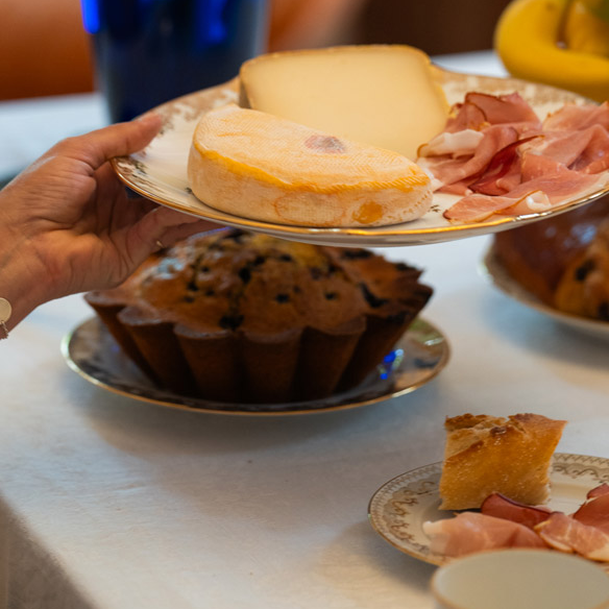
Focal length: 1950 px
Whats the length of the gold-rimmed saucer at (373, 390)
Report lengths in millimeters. It comes to about 217 mm.
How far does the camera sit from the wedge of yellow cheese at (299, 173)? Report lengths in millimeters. It's 995 mm away.
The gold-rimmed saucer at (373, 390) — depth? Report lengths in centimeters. Approximately 111.8 cm.
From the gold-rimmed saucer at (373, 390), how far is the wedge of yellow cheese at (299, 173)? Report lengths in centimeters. Around 18.1 cm.
